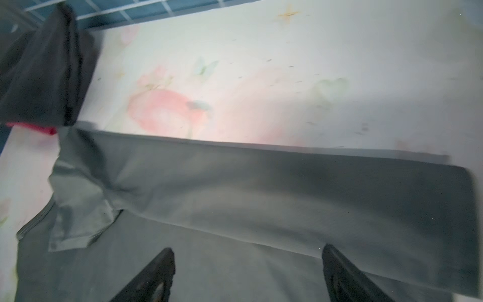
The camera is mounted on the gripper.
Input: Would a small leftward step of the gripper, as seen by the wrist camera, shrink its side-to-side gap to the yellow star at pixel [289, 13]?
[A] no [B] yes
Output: A
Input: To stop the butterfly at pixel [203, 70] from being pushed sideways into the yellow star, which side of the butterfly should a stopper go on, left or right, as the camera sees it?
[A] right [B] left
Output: A
